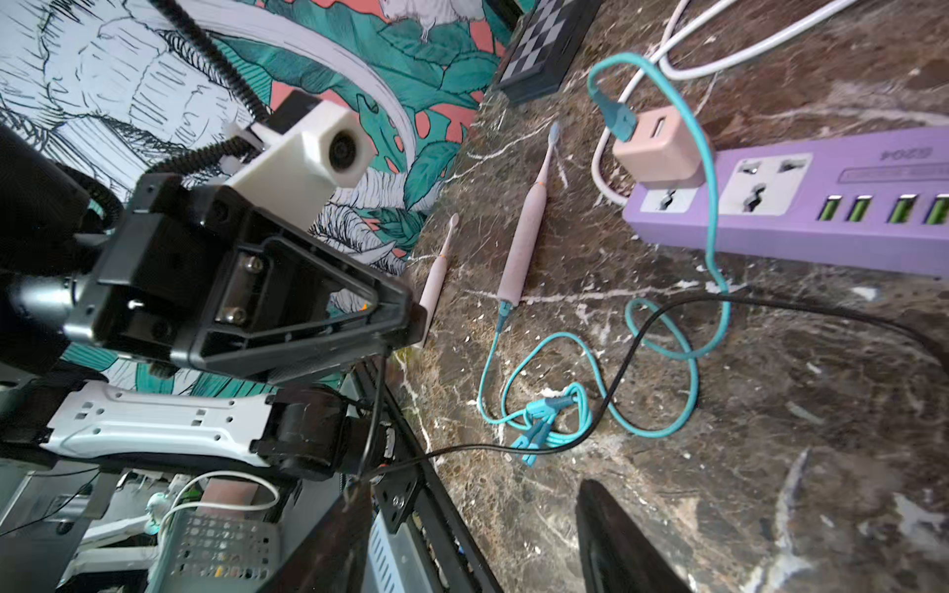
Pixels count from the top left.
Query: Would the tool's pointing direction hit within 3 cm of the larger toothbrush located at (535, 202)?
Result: No.
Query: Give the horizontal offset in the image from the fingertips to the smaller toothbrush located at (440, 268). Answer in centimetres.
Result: 4.8 cm to the left.
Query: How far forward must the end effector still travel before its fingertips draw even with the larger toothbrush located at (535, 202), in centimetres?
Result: 30.6 cm.
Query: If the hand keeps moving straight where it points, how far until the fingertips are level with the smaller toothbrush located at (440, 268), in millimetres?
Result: 396 mm.
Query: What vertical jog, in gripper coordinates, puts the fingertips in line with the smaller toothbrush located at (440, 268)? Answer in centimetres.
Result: 8.5 cm down.
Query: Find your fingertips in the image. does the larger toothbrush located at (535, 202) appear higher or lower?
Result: Higher.
